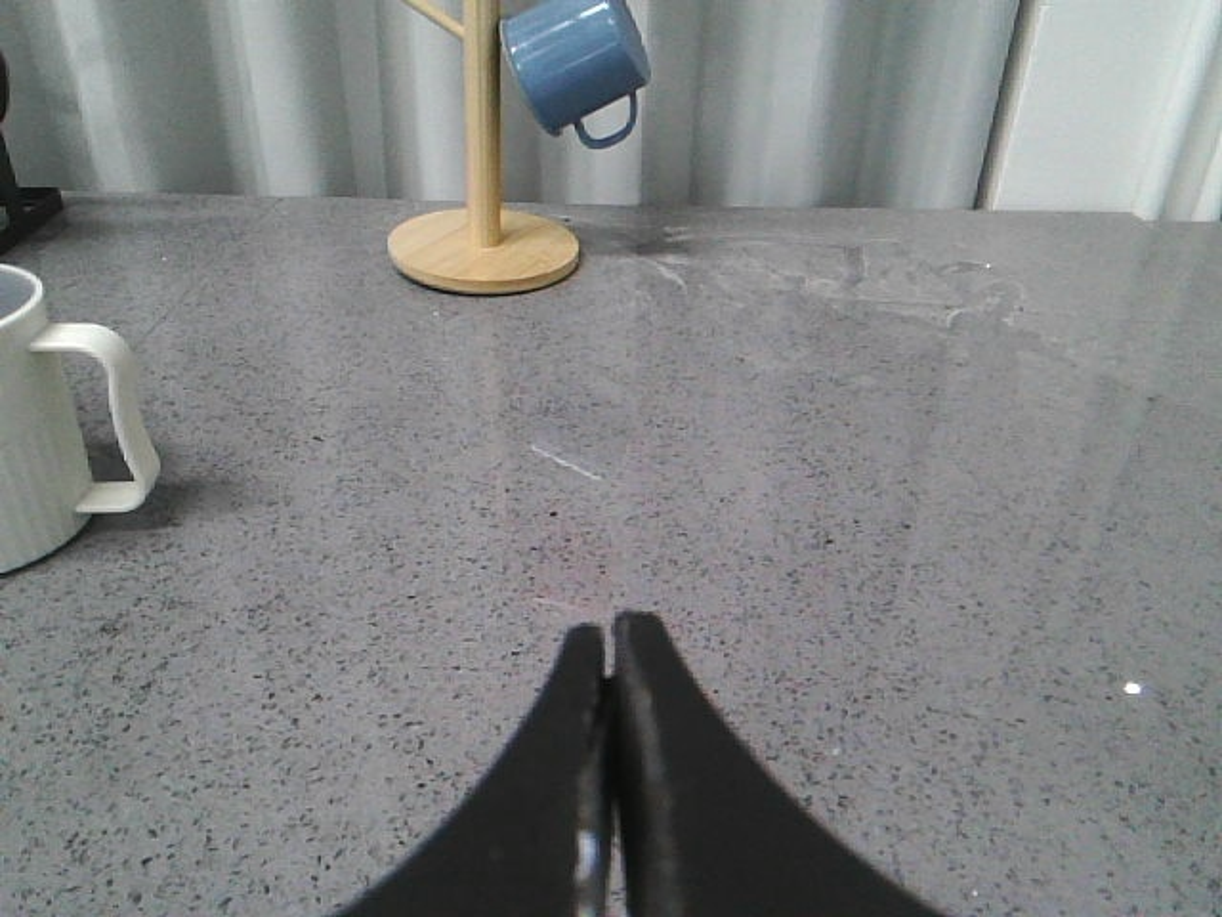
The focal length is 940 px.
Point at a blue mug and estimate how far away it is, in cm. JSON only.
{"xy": [575, 52], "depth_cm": 52.5}
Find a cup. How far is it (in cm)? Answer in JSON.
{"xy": [52, 495], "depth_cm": 35.1}
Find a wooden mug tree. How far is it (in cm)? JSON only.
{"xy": [482, 247], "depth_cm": 61.7}
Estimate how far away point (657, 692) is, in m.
0.093
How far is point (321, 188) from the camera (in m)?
0.736
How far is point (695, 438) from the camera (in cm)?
44.8
